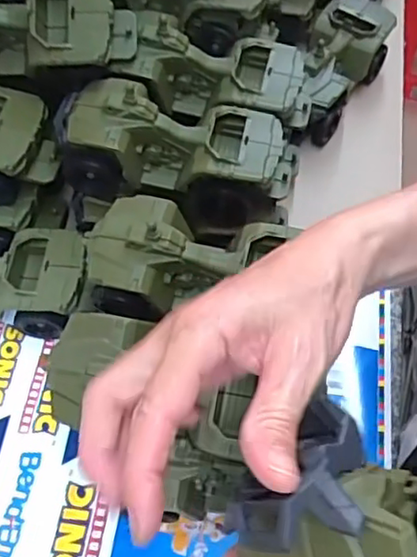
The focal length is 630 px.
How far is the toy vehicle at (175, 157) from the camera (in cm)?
53.1
